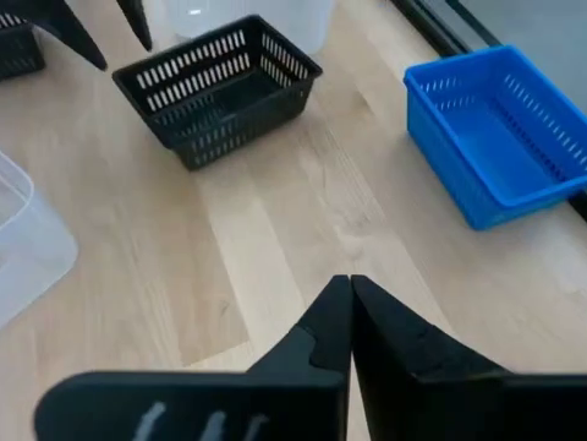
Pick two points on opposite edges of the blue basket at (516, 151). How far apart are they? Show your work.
True size ≈ 11.8 cm
Edges: (436, 172), (559, 91)
Size in the image = √((559 - 436)² + (172 - 91)²) = 147 px
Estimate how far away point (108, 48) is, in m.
0.45
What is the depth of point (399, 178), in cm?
35.7
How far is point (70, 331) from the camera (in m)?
0.28
